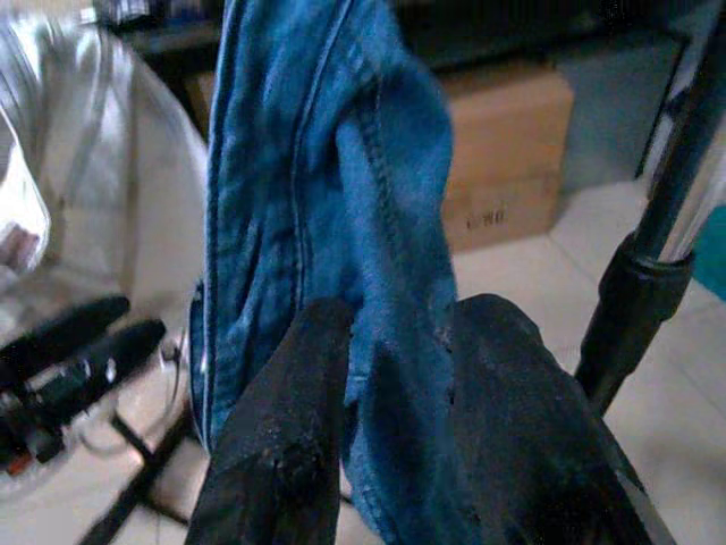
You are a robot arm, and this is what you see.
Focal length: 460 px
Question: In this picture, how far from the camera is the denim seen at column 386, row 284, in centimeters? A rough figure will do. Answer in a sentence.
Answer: The estimated depth of the denim seen at column 386, row 284 from the camera is 14 cm.

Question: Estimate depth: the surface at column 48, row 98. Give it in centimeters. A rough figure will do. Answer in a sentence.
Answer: Seen from the camera, the surface at column 48, row 98 lies at a depth of 41 cm.

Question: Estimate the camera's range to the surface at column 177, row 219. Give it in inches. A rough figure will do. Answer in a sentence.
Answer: From where the picture was taken, the surface at column 177, row 219 is about 22 in away.

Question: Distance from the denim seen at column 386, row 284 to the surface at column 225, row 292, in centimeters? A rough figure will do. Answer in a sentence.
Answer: The denim seen at column 386, row 284 lies at a distance from the surface at column 225, row 292 of about 6 cm.

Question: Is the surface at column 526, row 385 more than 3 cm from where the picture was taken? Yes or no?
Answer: yes

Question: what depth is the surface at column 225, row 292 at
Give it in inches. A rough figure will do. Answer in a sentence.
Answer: The distance from the camera to the surface at column 225, row 292 is 6 in.

